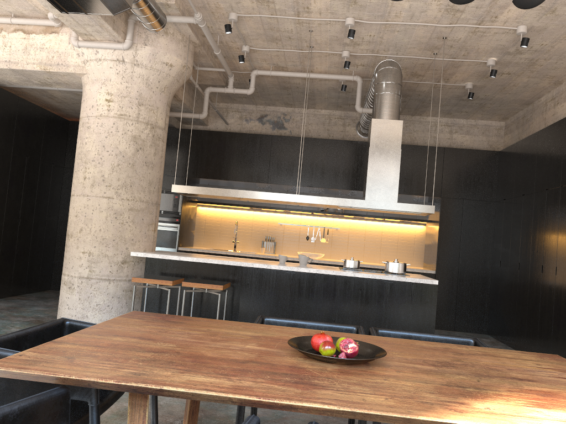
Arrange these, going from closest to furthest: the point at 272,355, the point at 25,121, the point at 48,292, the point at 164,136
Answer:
the point at 272,355 < the point at 164,136 < the point at 25,121 < the point at 48,292

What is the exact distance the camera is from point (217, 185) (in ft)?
31.1

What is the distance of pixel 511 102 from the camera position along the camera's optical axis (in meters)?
7.97

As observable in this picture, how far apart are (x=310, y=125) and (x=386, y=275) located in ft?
15.2

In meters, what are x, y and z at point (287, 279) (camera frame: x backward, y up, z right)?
(-5.52, -0.76, 0.05)

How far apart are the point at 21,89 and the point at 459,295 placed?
759 cm

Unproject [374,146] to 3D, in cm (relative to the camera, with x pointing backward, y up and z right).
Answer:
(-583, 78, 109)

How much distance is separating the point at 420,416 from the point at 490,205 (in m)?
7.27

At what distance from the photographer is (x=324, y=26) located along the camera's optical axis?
5778mm

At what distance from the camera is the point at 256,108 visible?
31.3ft

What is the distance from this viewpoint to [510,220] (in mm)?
7384

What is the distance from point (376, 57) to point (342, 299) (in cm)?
331

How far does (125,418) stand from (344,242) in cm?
646

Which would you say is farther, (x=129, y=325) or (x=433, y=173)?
(x=433, y=173)

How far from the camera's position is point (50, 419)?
156 cm

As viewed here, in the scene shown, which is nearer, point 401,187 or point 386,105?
point 386,105

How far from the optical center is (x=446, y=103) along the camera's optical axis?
8.34m

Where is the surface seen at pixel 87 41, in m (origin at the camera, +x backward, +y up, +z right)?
(-5.50, 1.92, -2.20)

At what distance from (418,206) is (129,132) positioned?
3501 mm

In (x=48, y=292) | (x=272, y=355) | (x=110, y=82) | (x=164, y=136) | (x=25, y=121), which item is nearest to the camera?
(x=272, y=355)

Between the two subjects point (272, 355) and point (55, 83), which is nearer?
point (272, 355)

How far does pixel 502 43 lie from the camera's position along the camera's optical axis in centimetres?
583

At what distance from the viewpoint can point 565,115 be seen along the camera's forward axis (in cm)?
677
